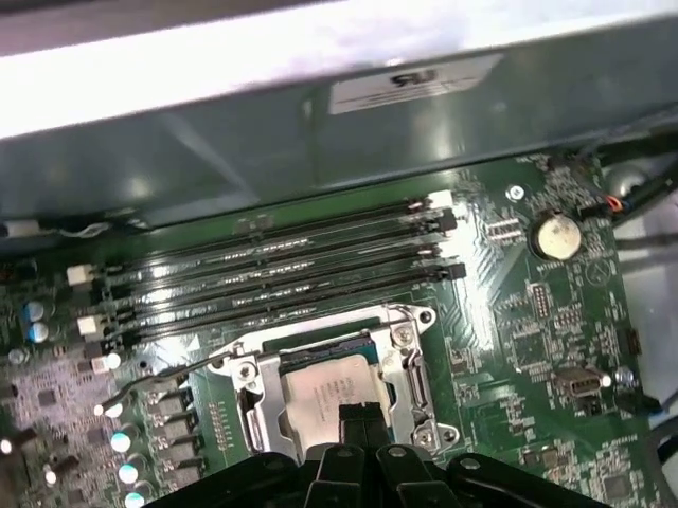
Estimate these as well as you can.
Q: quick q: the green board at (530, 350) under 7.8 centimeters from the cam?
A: nope
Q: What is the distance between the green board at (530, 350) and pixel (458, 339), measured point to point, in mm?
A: 35
